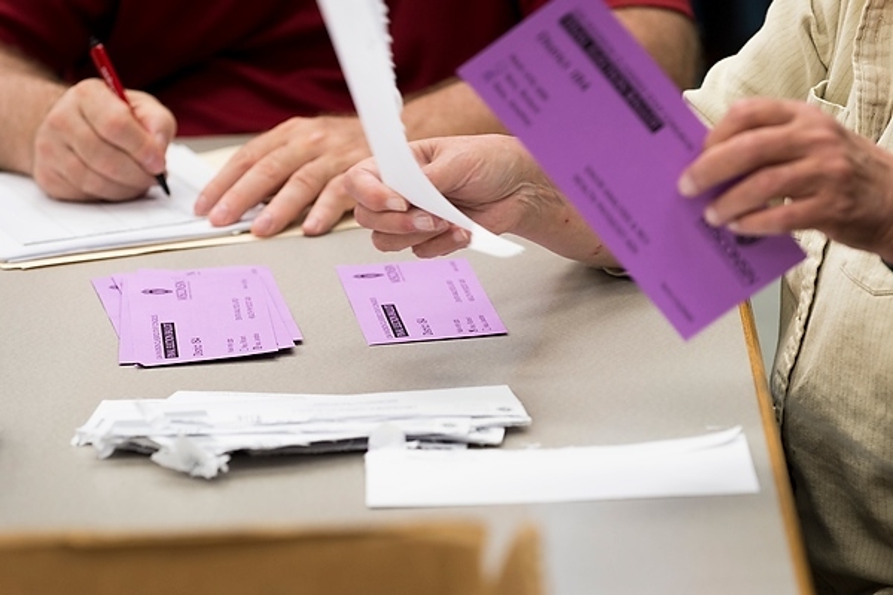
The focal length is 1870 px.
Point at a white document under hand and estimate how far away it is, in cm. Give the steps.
Pixel: (560, 472)
Edges: (366, 481), (750, 466)
Size in the image = sqrt((750 - 366)^2 + (481 - 466)^2) = 384 px
True size ≈ 21.6 cm
Depth = focal length * true size / size in the image = 1870 * 21.6 / 384 = 105.2 cm
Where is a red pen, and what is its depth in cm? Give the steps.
Pixel: (115, 87)
Edges: (91, 37), (168, 195)
Size in the image = sqrt((168 - 91)^2 + (195 - 37)^2) = 176 px
True size ≈ 14.1 cm
Depth = focal length * true size / size in the image = 1870 * 14.1 / 176 = 149.8 cm
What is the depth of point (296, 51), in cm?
175.6
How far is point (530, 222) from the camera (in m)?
1.267
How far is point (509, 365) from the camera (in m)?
1.187
